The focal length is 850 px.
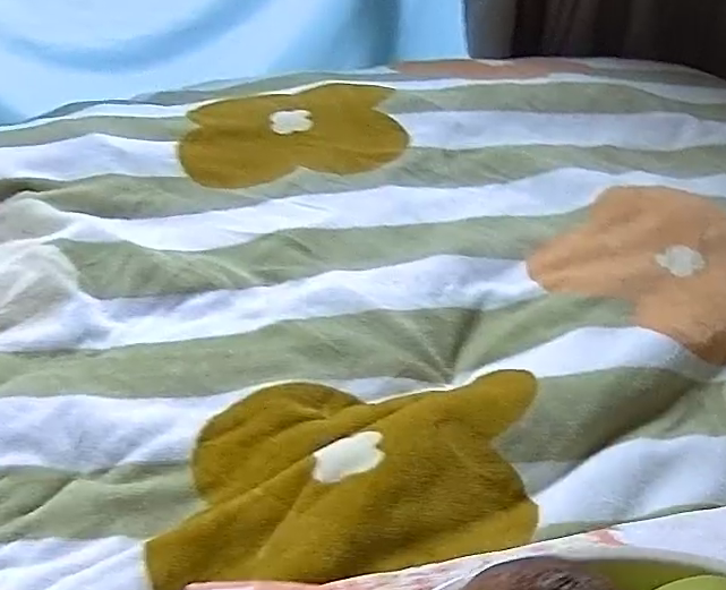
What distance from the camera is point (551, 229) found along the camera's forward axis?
851mm

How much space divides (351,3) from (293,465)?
43.06 inches

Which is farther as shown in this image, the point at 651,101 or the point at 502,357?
the point at 651,101

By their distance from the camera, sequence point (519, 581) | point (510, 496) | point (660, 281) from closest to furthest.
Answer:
point (519, 581)
point (510, 496)
point (660, 281)

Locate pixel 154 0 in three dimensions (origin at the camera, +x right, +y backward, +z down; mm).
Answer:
(-356, -1344, -505)

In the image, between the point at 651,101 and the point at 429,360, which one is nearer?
the point at 429,360

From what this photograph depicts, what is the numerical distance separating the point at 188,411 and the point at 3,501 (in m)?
0.161

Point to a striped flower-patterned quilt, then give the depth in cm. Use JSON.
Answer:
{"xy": [246, 289], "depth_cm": 77.1}

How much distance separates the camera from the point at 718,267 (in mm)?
786

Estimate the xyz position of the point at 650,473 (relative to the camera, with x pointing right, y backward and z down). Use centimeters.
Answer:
(20.6, -57.2, 12.6)

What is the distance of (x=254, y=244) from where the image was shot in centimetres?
82.4

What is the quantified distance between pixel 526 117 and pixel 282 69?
1.859 ft

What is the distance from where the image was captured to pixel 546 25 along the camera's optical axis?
1.436 metres

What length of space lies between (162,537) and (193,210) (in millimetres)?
428

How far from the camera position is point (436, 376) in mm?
683

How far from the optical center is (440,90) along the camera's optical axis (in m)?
1.096

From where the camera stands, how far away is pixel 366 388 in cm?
66.5

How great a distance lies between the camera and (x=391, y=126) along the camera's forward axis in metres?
1.007
